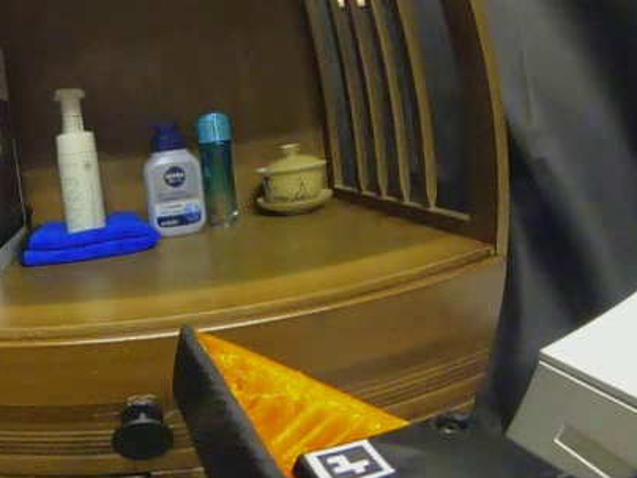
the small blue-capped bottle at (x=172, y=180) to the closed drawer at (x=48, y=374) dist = 29 cm
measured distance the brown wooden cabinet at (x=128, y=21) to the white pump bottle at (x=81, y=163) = 24 cm
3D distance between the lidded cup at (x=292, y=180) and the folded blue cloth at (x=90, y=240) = 24 cm
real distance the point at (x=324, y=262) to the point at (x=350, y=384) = 12 cm
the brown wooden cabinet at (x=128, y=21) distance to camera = 57 cm
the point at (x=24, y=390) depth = 29 cm
